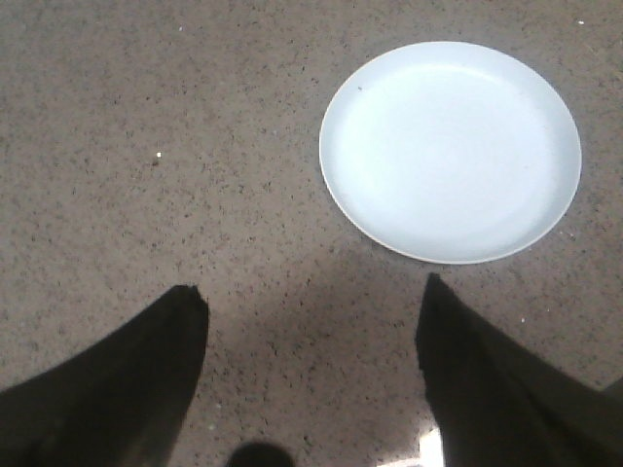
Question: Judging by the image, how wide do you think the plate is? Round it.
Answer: 0.18 m

